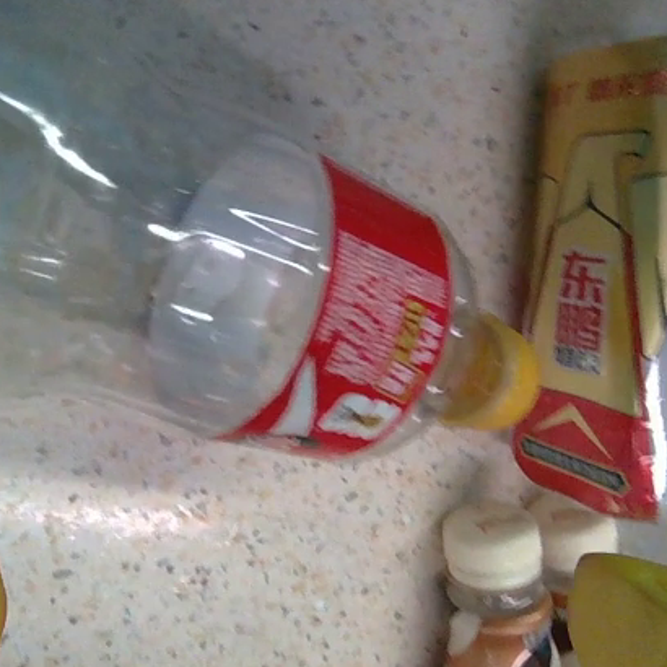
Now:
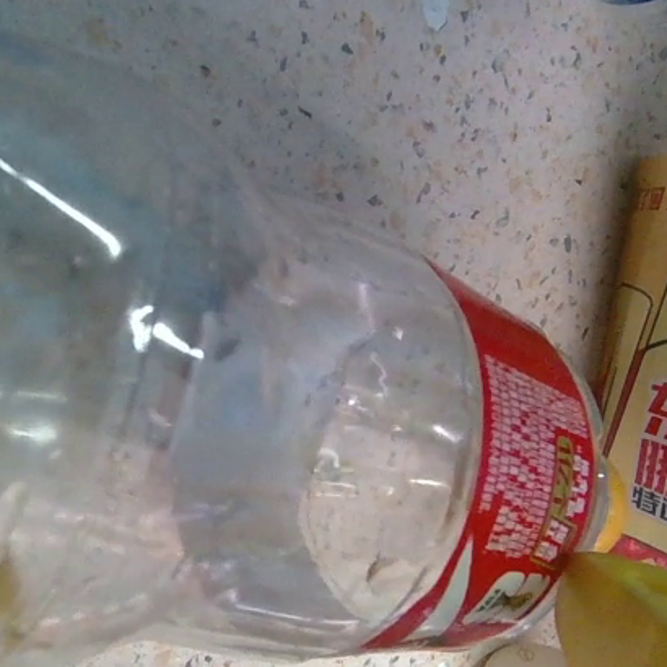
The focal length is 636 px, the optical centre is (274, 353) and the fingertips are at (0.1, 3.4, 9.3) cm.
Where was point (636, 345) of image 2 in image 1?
[548, 223]
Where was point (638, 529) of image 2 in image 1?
[558, 381]
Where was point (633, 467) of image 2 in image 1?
[553, 328]
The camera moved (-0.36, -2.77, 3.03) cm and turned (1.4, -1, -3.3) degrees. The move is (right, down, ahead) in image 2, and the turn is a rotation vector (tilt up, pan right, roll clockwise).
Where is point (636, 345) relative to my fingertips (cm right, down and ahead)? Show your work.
Match in image 1: (548, 223)
Lens distortion: small
Corrected for the turn = (548, 223) rotated by (-1.4, 1, 3.3) degrees = (567, 254)
Shift in y = 254 − 345 = -91 px
Pixels from centre = 254 − 353 = -99 px
Depth = (focal length × move down − pixels from centre × move ahead) ÷ shift = (636 × (-2.77) − (-99) × 3.03) ÷ (-91) = (-1761.72 − (-299.97)) ÷ (-91) = -1461.75 ÷ (-91) = 16.1 cm
Right of the camera = (x − centre x) × depth ÷ focal length = (636 − 274) × 16.1 ÷ 636 = 9.2 cm
Down from the camera = (y − centre y) × depth ÷ focal length = (345 − 353) × 16.1 ÷ 636 = -0.2 cm
From the fingertips = (right, down, depth) − fingertips = (9.2, -0.2, 16.1) − (0.1, 3.4, 9.3) = (9.1, -3.6, 6.8) cm
Between the fingers? no
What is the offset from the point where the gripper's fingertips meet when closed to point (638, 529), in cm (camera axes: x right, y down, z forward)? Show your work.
Match in image 1: (558, 381)
Lens distortion: small
Corrected for the turn = (558, 381) rotated by (-1.4, 1, 3.3) degrees = (569, 414)
Shift in y = 414 − 529 = -115 px
Pixels from centre = 414 − 353 = 61 px
Depth = (focal length × move down − pixels from centre × move ahead) ÷ shift = (636 × (-2.77) − 61 × 3.03) ÷ (-115) = (-1761.72 − 184.83) ÷ (-115) = -1946.55 ÷ (-115) = 16.9 cm
Right of the camera = (x − centre x) × depth ÷ focal length = (638 − 274) × 16.9 ÷ 636 = 9.7 cm
Down from the camera = (y − centre y) × depth ÷ focal length = (529 − 353) × 16.9 ÷ 636 = 4.7 cm
From the fingertips = (right, down, depth) − fingertips = (9.7, 4.7, 16.9) − (0.1, 3.4, 9.3) = (9.6, 1.3, 7.6) cm
Between the fingers? no
